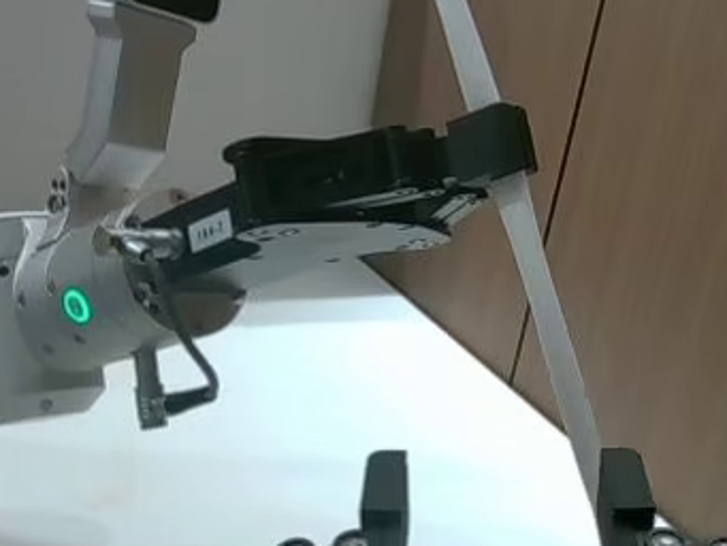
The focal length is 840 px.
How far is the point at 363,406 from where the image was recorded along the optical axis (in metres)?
0.684

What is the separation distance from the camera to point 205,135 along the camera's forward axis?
3.110 ft

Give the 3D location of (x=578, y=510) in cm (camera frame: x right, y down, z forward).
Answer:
(15.4, 17.0, 58.2)

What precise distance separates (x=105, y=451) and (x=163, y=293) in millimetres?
341

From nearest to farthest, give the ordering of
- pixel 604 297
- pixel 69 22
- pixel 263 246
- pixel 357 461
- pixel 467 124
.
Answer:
1. pixel 467 124
2. pixel 263 246
3. pixel 357 461
4. pixel 604 297
5. pixel 69 22

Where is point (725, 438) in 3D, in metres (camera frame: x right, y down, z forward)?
(0.245, 0.112, 0.541)

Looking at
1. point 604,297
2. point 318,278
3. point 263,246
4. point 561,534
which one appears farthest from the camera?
point 318,278

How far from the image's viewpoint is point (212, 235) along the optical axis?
0.902 feet

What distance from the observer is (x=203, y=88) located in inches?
36.46

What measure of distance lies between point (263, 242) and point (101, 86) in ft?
0.403

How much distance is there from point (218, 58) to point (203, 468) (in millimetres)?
498

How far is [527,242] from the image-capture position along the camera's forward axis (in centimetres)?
21.5

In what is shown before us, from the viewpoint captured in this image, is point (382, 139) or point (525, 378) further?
point (525, 378)

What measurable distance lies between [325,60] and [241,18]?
0.337 ft

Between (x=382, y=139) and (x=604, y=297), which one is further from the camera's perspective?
(x=604, y=297)

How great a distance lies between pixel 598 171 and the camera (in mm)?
657

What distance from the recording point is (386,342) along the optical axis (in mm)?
810

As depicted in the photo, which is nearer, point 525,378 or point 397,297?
point 525,378

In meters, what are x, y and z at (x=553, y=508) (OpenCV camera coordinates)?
(0.135, 0.168, 0.583)

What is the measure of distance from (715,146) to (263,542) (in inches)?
15.40

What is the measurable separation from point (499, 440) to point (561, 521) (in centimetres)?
10.7

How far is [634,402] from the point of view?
622mm

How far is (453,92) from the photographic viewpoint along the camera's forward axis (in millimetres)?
849
